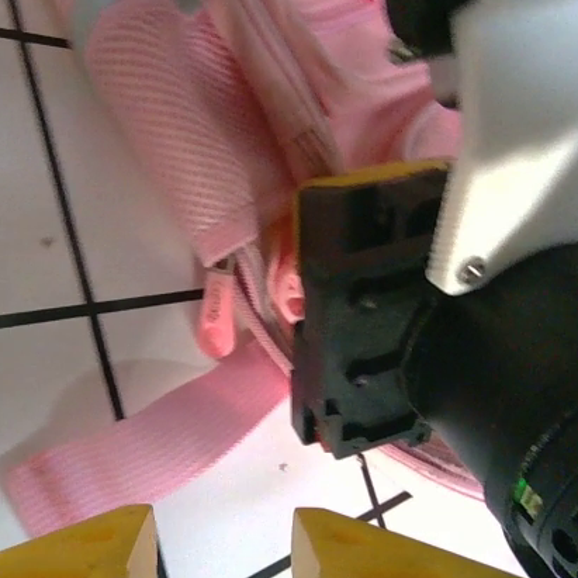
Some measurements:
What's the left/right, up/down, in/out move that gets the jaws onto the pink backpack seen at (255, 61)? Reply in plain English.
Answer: Seen from the gripper's frame, the fingertips reach the pink backpack by moving 11 mm to the right, 71 mm up and 134 mm forward.
